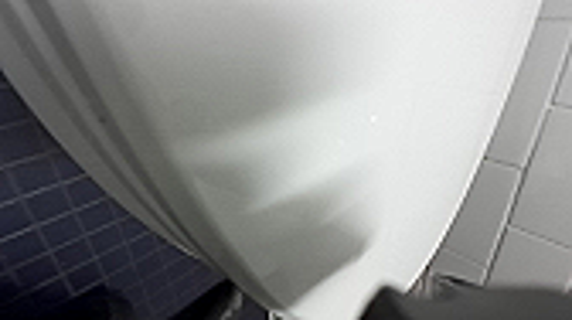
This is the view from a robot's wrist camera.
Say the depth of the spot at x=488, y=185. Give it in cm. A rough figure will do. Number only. 38
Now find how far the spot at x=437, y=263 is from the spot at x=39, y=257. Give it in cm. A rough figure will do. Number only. 63
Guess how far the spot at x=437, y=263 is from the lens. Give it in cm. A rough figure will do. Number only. 48
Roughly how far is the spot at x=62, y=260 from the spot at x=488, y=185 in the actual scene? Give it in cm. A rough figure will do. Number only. 65
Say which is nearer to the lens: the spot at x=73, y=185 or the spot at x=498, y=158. spot at x=498, y=158
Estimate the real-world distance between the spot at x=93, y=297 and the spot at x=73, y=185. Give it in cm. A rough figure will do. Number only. 22
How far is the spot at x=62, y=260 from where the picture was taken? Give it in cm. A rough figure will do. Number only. 51
